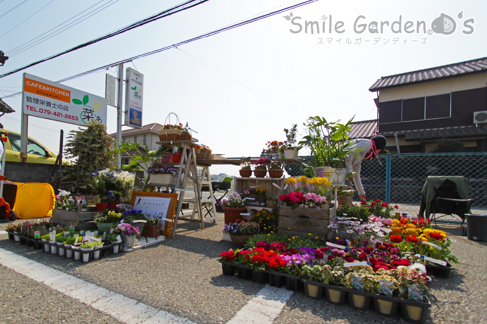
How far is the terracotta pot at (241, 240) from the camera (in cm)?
360.9
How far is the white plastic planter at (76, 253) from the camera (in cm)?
293.9
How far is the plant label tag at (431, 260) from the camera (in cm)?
228.6
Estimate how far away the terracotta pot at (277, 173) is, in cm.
457.8
